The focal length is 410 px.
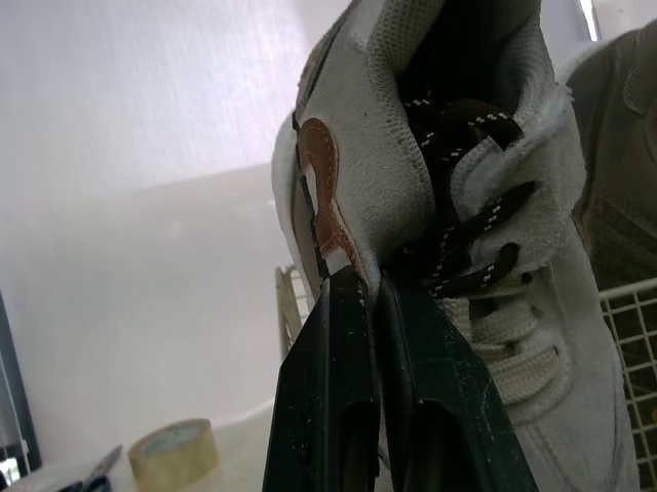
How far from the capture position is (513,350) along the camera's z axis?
95mm

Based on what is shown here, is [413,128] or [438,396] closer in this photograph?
[438,396]

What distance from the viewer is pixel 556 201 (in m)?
0.08

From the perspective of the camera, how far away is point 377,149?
0.09 m

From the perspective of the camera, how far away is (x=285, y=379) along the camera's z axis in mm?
66

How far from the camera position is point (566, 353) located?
99 millimetres

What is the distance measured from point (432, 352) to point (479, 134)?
0.158 feet

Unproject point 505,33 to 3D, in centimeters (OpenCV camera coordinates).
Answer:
(3.8, -4.6, 8.6)

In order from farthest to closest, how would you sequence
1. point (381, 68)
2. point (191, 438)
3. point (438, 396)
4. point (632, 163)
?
point (191, 438), point (632, 163), point (381, 68), point (438, 396)

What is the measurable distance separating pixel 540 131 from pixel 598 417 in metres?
0.07

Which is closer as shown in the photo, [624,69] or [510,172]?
[510,172]

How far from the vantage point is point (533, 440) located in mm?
93

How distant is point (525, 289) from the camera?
94 millimetres

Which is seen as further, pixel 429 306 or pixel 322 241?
pixel 322 241

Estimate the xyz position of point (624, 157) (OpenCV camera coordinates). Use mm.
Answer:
(140, -42, 190)

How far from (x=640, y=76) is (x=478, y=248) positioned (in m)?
0.16

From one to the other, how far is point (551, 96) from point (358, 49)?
40 mm

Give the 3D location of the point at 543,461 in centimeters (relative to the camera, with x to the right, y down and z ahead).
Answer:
(5.0, 5.1, 9.3)

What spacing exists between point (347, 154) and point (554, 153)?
0.04 meters

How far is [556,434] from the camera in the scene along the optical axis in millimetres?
95

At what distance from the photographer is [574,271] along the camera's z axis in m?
0.10

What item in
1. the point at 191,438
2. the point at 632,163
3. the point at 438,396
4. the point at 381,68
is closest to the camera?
the point at 438,396

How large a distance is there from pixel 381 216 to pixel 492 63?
0.144 ft
